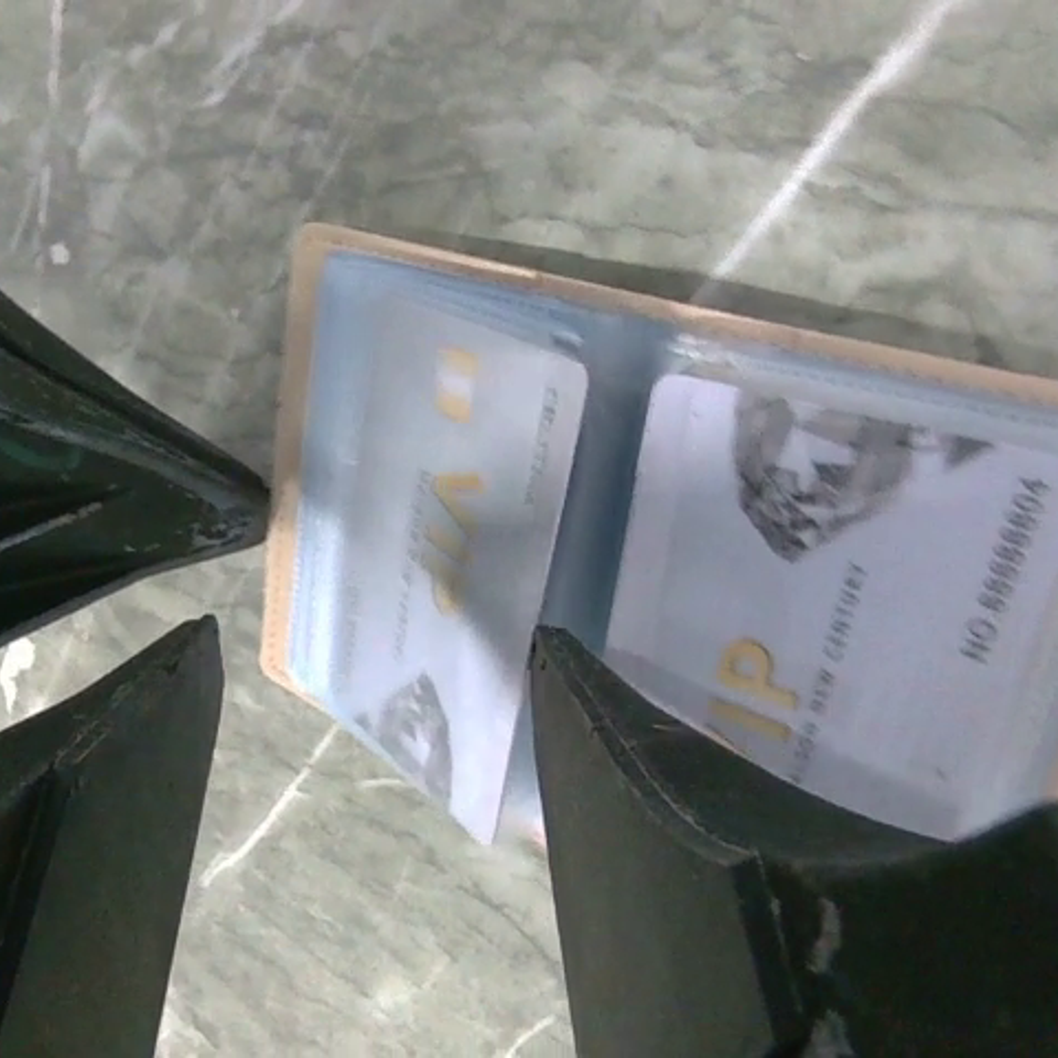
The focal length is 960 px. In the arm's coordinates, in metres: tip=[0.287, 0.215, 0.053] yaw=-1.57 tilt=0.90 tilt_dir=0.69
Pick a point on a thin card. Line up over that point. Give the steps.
Thin card: at (847, 545)
Spot straight below the gripper: (481, 599)
Offset right in the image ≈ 0.060 m
Offset up in the image ≈ 0.019 m
Image right, in the arm's axes = (cos(yaw), sin(yaw)) = (cos(-1.57), sin(-1.57)) = (0.001, -1.000)
Image up, in the arm's axes = (-sin(yaw), cos(yaw)) = (1.000, 0.001)
Move = offset right * image right + offset up * image up = 0.060 * (0.001, -1.000) + 0.019 * (1.000, 0.001) = (0.019, -0.060) m
Target = tip + move = (0.287, 0.215) + (0.019, -0.060) = (0.306, 0.155) m
Length of the move = sqrt(0.019^2 + (-0.060)^2) = 0.063 m
Lined up already (within 0.02 m)? 0.063 >= 0.02, so no
